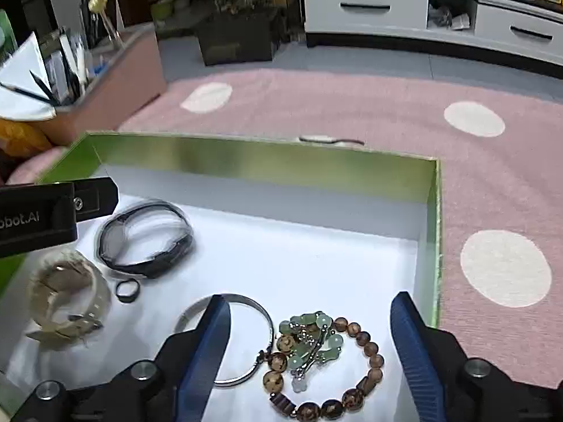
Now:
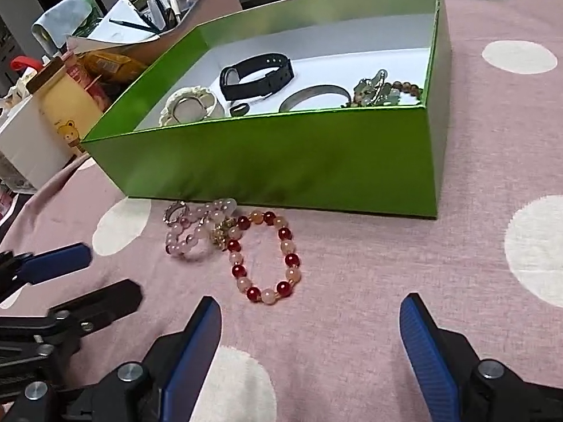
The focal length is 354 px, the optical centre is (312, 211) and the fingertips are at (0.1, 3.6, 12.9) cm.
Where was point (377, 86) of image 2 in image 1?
[311, 334]
